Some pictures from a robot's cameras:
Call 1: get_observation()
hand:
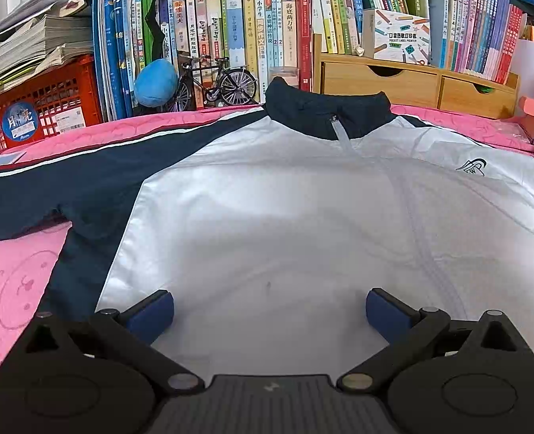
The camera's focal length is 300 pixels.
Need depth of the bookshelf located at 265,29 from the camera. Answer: 42.6 cm
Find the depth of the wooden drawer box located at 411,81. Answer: 44.4 cm
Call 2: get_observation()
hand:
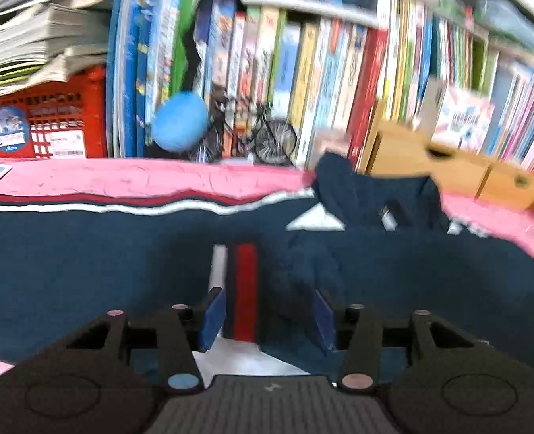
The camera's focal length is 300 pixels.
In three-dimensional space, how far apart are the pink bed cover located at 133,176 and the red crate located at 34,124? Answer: 20.0 cm
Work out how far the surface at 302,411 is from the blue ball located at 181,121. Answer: 32.5 cm
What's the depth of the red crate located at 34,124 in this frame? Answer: 31.2 cm
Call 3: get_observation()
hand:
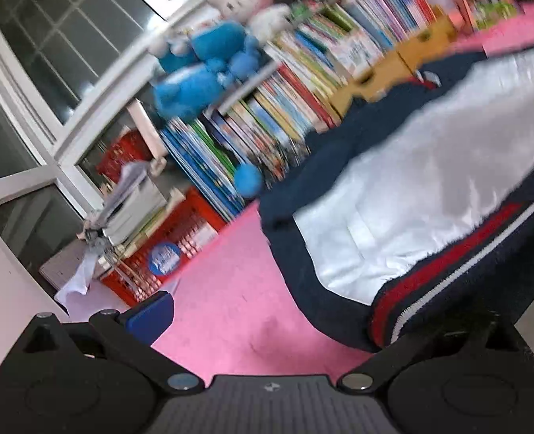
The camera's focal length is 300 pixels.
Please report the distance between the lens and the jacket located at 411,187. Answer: 25.3 cm
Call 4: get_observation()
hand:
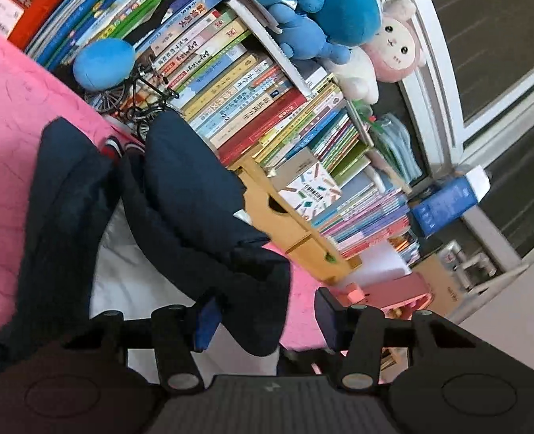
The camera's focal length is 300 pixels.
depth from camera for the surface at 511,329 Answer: 56.1 cm
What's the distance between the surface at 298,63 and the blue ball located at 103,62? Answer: 30.4 cm
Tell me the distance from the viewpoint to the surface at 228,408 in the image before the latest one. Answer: 5.0 cm
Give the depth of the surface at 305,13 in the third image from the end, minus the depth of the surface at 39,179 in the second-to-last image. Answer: -40.2 cm
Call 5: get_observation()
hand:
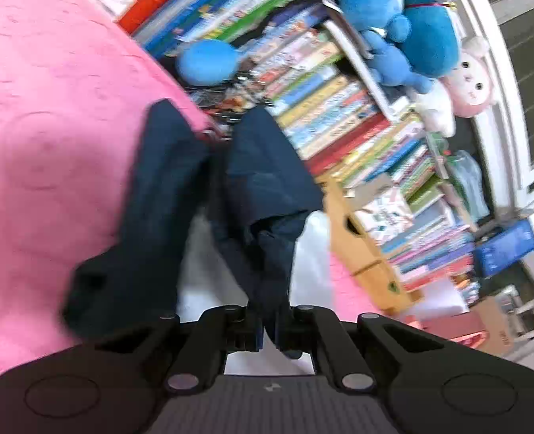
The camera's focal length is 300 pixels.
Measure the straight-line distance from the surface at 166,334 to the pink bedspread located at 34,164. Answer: 13.7 cm
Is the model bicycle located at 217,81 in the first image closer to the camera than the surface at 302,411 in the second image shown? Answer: no
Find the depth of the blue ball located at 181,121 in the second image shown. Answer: 32.0 cm
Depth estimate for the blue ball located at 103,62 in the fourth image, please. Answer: 25.8 cm
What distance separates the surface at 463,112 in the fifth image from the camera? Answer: 48.4 cm
